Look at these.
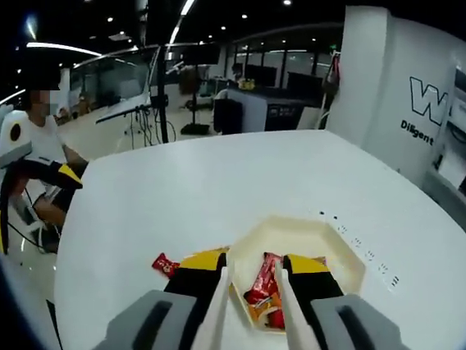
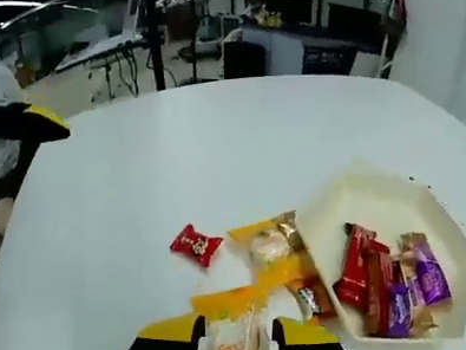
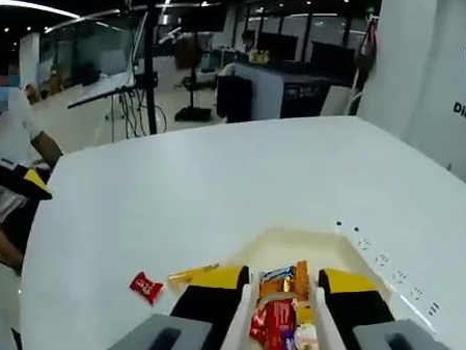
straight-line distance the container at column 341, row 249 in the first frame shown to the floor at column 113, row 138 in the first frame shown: 351.1cm
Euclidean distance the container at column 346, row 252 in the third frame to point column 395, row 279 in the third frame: 10.0cm
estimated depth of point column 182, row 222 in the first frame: 31.2cm
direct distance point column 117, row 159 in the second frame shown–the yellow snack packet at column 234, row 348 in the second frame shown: 32.3cm
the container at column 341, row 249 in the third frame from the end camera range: 23.5cm
